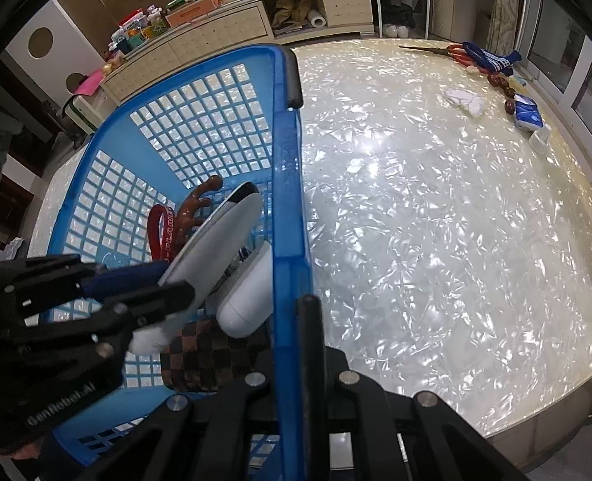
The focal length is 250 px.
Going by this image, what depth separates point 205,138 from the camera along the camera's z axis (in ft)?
0.722

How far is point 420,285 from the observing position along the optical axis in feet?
0.650

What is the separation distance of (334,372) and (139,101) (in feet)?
0.784

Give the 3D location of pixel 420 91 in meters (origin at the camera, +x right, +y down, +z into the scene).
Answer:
(0.175, -0.219, 0.287)

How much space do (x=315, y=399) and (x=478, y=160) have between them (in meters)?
0.304

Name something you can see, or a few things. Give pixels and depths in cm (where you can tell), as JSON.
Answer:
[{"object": "tissue pack", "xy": [528, 114]}, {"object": "remote", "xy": [219, 239], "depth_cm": 14.0}, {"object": "white case", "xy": [247, 305], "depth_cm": 15.4}, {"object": "blue glove", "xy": [491, 59]}, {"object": "brown checkered pouch", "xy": [210, 363], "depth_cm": 18.7}, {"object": "pearly tabletop", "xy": [441, 231], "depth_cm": 21.1}]

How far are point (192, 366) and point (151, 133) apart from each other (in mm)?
218

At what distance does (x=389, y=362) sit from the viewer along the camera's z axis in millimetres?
180

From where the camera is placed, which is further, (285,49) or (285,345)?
(285,49)

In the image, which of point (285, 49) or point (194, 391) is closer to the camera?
point (285, 49)

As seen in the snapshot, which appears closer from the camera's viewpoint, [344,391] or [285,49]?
[344,391]

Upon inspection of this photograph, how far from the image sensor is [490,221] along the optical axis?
0.665 ft

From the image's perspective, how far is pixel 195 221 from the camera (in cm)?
24.1

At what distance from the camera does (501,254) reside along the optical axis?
0.617 feet

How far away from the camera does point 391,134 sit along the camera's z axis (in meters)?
0.264

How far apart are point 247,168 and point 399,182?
15.9 centimetres

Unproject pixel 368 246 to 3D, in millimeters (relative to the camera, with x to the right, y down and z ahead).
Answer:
(65, 5, 221)

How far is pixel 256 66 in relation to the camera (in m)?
0.156
